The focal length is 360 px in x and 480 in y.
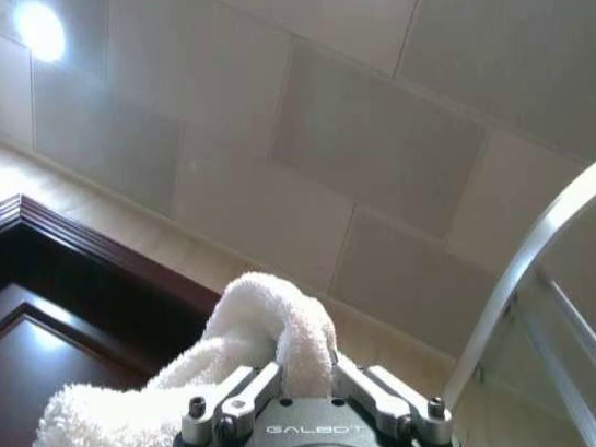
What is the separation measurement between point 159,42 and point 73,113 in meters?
0.298

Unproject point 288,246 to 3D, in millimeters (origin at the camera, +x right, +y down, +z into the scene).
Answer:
(-28, 48, 998)

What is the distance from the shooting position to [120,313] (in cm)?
82.8

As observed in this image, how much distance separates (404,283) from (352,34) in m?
0.482

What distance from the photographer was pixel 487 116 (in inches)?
31.66

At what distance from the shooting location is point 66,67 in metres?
0.895

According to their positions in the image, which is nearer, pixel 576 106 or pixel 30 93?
pixel 576 106

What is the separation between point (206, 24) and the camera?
83.4 cm

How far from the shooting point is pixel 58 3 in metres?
0.822

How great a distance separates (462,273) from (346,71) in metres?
0.474

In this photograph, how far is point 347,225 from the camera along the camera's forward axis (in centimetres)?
94.4

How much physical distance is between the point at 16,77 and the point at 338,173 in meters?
0.850

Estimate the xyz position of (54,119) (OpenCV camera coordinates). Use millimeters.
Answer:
(-659, -211, 936)

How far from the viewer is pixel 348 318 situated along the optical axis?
3.252ft

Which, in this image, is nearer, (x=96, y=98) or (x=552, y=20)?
(x=552, y=20)

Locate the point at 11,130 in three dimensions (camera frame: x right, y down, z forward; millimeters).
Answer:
(-776, -189, 932)

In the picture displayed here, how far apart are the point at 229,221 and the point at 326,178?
11.58 inches

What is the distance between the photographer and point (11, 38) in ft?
2.843

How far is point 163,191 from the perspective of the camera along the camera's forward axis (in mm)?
1012

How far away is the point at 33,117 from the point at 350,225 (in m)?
0.874

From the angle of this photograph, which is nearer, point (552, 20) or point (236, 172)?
point (552, 20)
